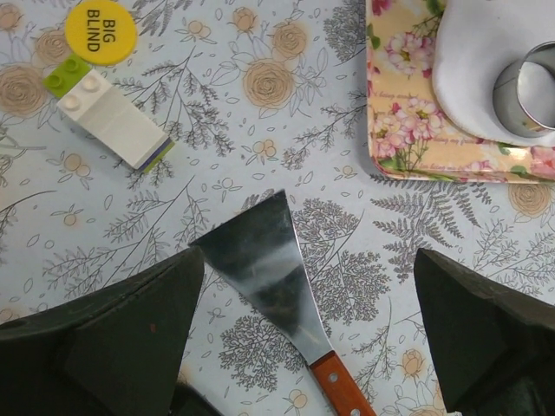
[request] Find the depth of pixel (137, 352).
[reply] 3.9 inches
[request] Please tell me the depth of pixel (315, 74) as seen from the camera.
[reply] 11.8 inches
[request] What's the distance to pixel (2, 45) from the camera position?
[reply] 11.6 inches
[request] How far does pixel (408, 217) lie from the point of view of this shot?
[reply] 11.6 inches
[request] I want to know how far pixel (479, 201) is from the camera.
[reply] 11.7 inches
